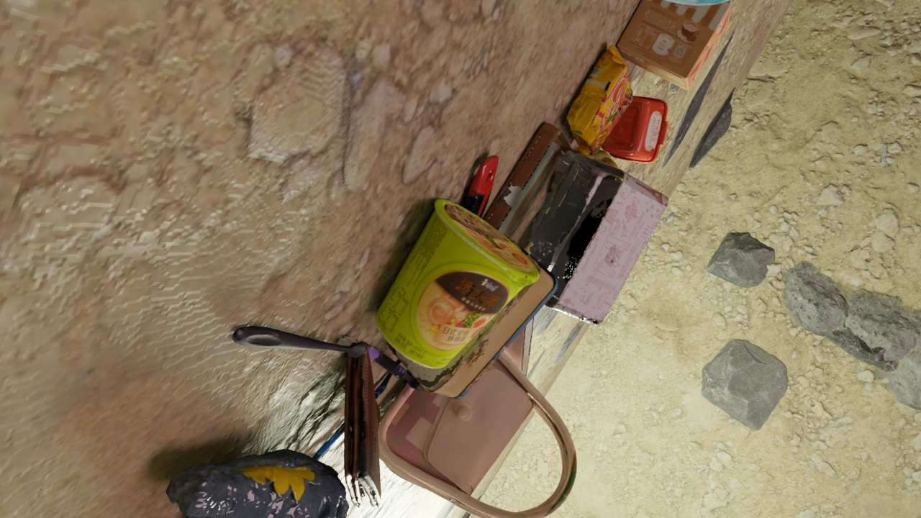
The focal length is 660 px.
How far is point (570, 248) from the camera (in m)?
0.88
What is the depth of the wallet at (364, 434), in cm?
60.4
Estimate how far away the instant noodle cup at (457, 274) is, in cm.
58.8
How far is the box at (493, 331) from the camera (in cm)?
67.2
